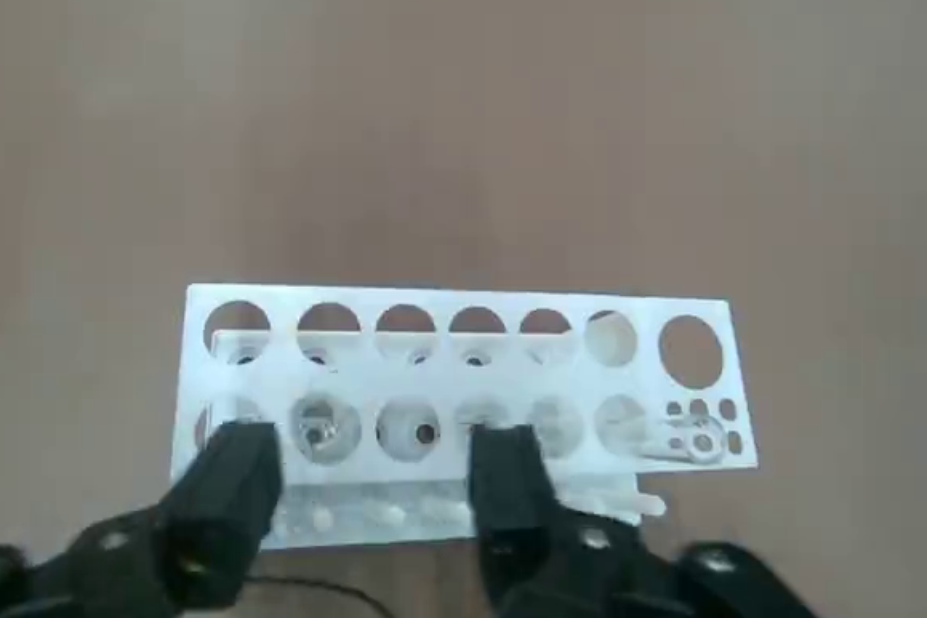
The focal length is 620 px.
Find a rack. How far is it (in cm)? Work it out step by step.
Location: (463, 341)
Edge pixels: (175, 414), (751, 430)
Apparent size = sqrt((751 - 175)^2 + (430 - 414)^2) = 576 px
Actual size ≈ 22.0 cm
Depth = focal length * actual size / apparent size = 620 * 22.0 / 576 = 23.7 cm
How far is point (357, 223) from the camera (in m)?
0.34
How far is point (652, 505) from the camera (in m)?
0.25
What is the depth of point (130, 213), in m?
0.32
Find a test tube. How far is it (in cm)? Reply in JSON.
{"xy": [317, 425], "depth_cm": 21.3}
